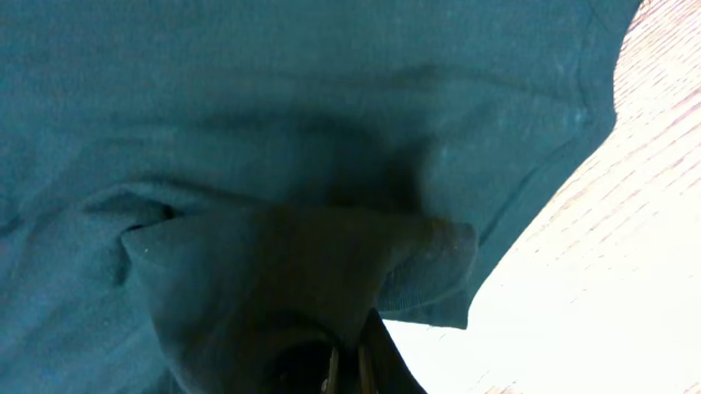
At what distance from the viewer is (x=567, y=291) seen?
21.6 centimetres

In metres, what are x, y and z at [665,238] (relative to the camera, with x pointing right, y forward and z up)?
(0.196, 0.216, -0.026)

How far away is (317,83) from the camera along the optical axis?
178mm

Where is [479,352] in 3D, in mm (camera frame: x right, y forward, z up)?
(81, 218, -97)

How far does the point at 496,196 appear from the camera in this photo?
19.5 cm

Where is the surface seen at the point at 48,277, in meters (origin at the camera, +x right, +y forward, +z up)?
(-0.150, 0.176, -0.041)

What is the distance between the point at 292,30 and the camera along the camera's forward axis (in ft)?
0.566

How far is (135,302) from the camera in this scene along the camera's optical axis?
0.607 feet

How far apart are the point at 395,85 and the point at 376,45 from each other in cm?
2.2

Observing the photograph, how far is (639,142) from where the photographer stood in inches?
7.99

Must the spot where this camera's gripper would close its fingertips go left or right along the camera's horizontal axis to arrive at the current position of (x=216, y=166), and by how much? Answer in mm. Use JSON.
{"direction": "left", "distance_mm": 66}

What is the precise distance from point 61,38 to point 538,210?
0.257 m

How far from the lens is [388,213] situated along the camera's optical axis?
0.620 ft

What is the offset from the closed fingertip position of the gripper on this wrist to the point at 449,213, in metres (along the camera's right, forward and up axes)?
(0.056, 0.099, 0.025)

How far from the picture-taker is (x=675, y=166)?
208mm

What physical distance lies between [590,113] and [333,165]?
14.2cm

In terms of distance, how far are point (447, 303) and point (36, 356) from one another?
0.722 ft

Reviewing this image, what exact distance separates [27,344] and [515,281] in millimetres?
268

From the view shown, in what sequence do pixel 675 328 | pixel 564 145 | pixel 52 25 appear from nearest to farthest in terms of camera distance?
pixel 52 25
pixel 564 145
pixel 675 328

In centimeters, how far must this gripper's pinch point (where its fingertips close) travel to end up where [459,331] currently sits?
14.5

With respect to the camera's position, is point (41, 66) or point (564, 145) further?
point (564, 145)

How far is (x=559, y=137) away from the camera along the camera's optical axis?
0.190 meters

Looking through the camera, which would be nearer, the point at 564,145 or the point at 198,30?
the point at 198,30

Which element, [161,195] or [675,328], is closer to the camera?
[161,195]

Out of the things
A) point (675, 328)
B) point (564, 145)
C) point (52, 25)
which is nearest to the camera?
point (52, 25)

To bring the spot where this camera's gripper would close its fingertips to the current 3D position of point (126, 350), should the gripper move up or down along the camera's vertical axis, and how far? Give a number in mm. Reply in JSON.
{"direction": "down", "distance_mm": 49}

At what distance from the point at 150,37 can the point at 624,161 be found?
0.263m
